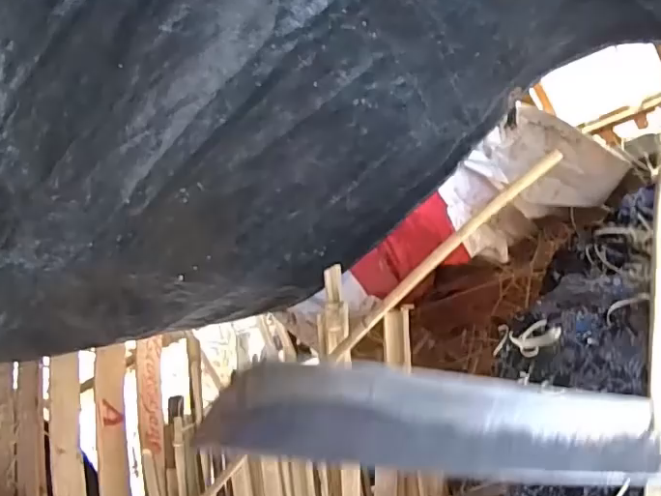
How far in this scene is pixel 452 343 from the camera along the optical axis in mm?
1160

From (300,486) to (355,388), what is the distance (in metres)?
0.482

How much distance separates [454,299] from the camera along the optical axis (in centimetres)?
114.7

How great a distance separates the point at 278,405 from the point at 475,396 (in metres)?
0.085

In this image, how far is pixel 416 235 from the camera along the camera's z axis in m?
0.888

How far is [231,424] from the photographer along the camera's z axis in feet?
0.821

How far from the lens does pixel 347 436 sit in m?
0.243

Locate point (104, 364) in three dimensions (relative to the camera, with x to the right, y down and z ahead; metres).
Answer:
(-0.462, 0.203, 1.099)

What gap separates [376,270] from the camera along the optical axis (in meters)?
1.017

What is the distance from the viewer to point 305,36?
21.11 inches

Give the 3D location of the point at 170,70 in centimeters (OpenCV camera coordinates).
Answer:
(-16.3, -16.2, 53.4)

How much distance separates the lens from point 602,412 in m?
0.225

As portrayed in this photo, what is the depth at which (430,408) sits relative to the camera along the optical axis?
23.7 cm

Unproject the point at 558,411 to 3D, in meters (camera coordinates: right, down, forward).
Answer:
(0.094, 0.069, 0.229)
